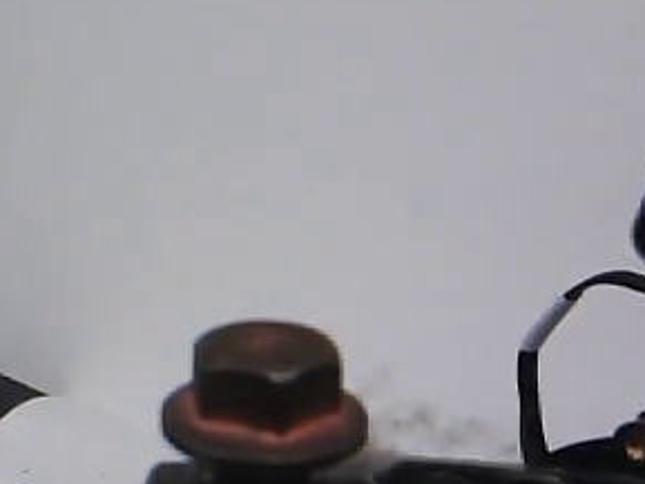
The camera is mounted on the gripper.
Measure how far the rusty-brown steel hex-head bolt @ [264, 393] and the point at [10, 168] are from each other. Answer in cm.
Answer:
around 72.9 centimetres
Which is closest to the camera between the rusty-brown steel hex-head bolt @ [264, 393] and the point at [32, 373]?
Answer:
the rusty-brown steel hex-head bolt @ [264, 393]
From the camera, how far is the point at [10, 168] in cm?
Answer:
around 79.6 centimetres
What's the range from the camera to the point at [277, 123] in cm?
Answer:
around 71.2 centimetres
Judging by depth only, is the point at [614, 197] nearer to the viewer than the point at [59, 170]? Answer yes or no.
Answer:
yes
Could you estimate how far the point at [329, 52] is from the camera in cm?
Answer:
around 68.5 centimetres
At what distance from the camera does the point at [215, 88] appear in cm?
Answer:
around 72.0 centimetres
